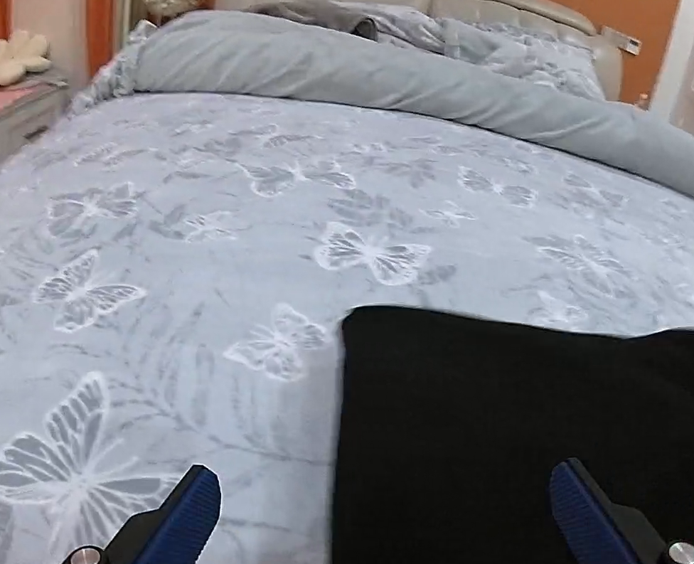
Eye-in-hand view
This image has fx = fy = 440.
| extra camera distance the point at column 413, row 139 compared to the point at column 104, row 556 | 0.725 m |
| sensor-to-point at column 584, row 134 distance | 0.904 m |
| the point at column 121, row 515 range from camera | 0.193 m |
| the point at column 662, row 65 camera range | 1.757 m |
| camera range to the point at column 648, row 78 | 1.823 m |
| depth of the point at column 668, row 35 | 1.647 m |
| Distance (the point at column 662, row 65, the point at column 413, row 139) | 2.115 m |
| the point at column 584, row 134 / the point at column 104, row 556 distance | 1.120 m |
